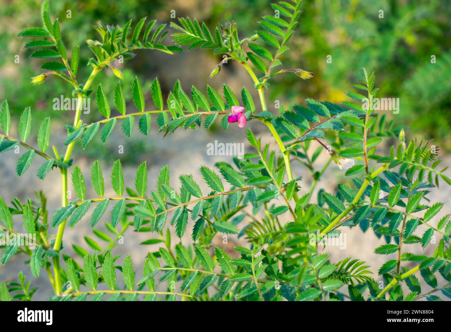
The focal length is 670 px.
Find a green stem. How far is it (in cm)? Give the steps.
Pixel: (65, 185)
Edge pixels: (56, 294), (94, 68)
Apparent span = sqrt((94 - 56)^2 + (294 - 68)^2) = 229 px
Physical span: about 9.7 cm
Depth = focal length * physical span / apparent span = 670 * 9.7 / 229 = 28.4 cm
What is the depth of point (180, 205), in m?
0.281
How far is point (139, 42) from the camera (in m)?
0.283
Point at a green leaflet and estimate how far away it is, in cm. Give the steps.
Pixel: (117, 178)
Edge pixels: (116, 160), (119, 195)
Apparent span = sqrt((119 - 116)^2 + (195 - 160)^2) = 35 px
Physical span: about 1.5 cm
Depth = focal length * physical span / apparent span = 670 * 1.5 / 35 = 28.7 cm
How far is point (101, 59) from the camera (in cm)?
28.3
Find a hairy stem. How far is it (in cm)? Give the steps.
Pixel: (355, 200)
Edge pixels: (322, 234), (383, 166)
Apparent span = sqrt((383 - 322)^2 + (234 - 166)^2) = 91 px
Physical span: about 3.6 cm
Depth = focal length * physical span / apparent span = 670 * 3.6 / 91 = 26.5 cm
